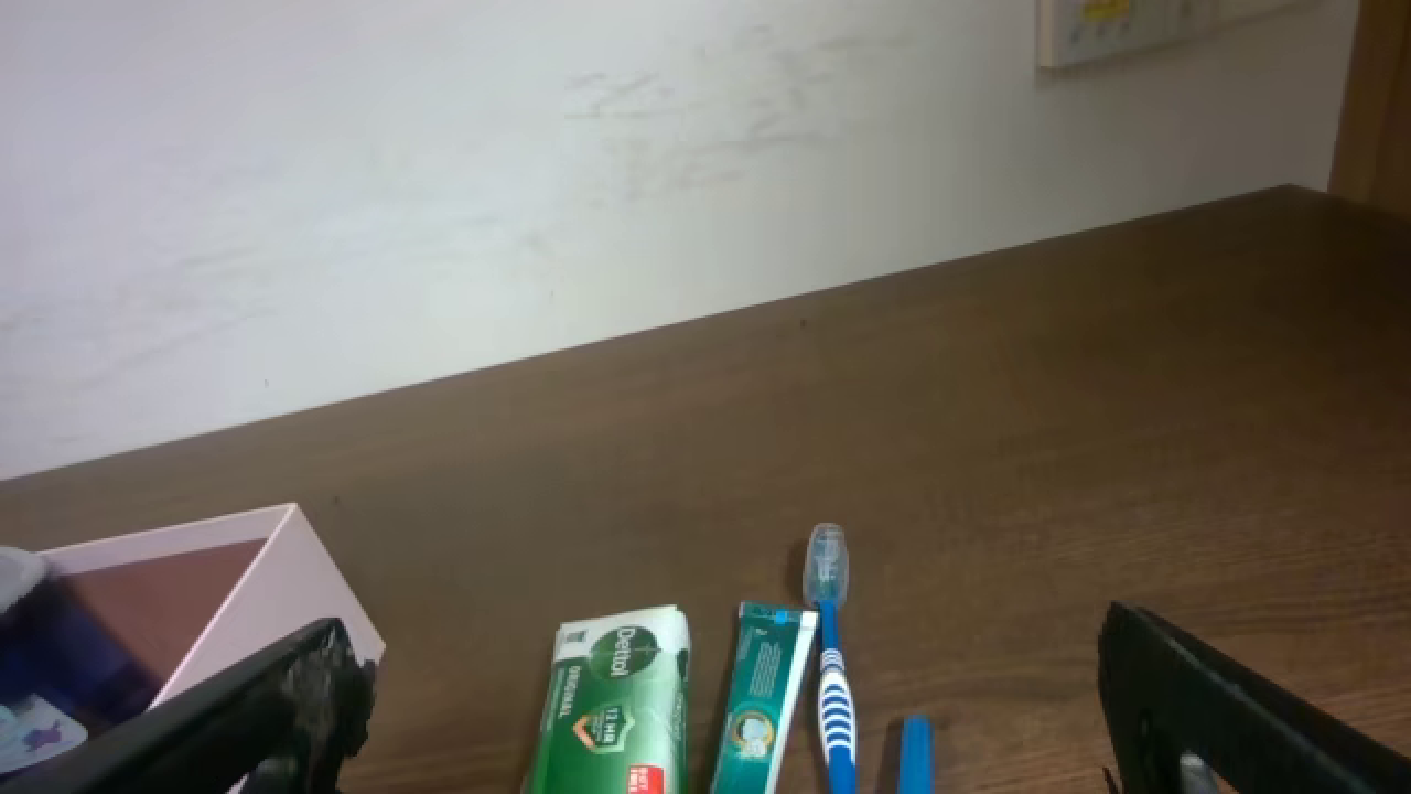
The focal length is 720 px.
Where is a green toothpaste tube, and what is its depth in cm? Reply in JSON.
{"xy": [777, 629], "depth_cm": 30.0}
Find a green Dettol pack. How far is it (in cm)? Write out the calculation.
Pixel: (614, 709)
Edges: (548, 698), (685, 703)
Apparent size = √((685 - 548)² + (703 - 698)²) = 137 px
True size ≈ 5.1 cm
Distance = focal length · true size / apparent size = 720 · 5.1 / 137 = 26.8 cm
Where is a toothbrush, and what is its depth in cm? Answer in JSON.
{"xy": [825, 570], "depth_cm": 31.0}
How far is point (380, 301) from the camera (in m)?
0.597
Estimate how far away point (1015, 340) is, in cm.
48.7
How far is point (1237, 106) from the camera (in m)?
0.592
